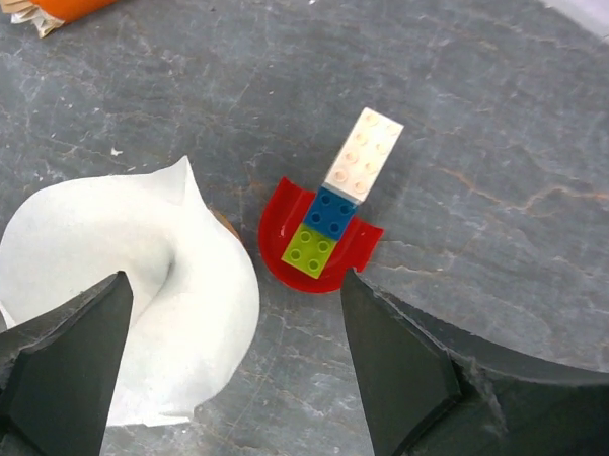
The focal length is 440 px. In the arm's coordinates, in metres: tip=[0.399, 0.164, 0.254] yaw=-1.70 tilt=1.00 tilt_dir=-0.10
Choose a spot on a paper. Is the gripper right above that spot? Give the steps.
Paper: pixel (97, 226)
Spot straight below the gripper: (238, 281)
Offset right in the picture ≈ -0.057 m
Offset up in the picture ≈ 0.022 m
Picture right, in the arm's axes = (cos(yaw), sin(yaw)) = (cos(-1.70), sin(-1.70)) = (-0.129, -0.992)
Picture up, in the arm's axes = (-sin(yaw), cos(yaw)) = (0.992, -0.129)
Move = offset right × picture right + offset up × picture up = -0.057 × (-0.129, -0.992) + 0.022 × (0.992, -0.129) = (0.029, 0.054) m
Target = tip + move = (0.399, 0.164) + (0.029, 0.054) = (0.428, 0.218) m
Distance to move = √(0.029² + 0.054²) = 0.061 m
Lined up (within 0.02 m)? 0.061 ≥ 0.02, so no
